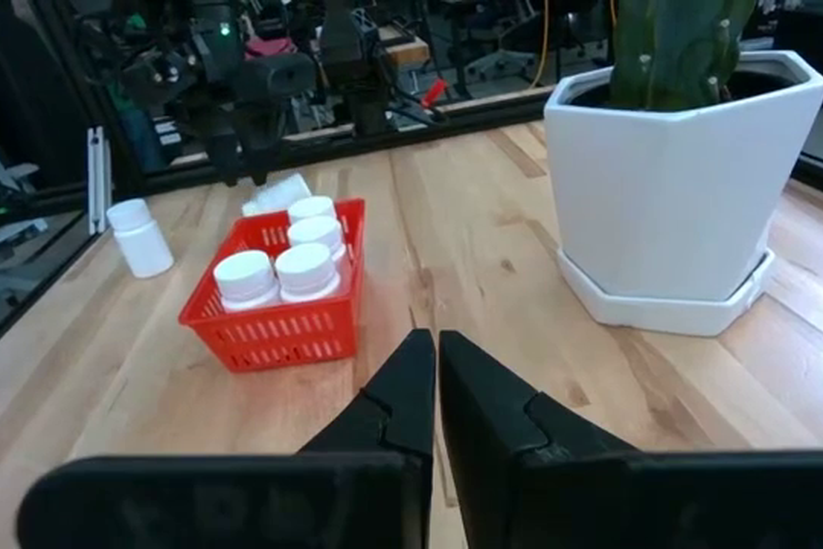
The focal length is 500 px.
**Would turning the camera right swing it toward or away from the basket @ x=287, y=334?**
away from

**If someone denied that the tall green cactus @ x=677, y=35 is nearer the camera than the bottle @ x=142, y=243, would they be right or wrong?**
wrong

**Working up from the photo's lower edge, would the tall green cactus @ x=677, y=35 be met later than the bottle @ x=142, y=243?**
yes

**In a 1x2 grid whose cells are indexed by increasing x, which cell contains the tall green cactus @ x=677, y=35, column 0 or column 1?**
column 1

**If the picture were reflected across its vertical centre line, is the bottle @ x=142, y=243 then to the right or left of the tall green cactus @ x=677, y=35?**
right

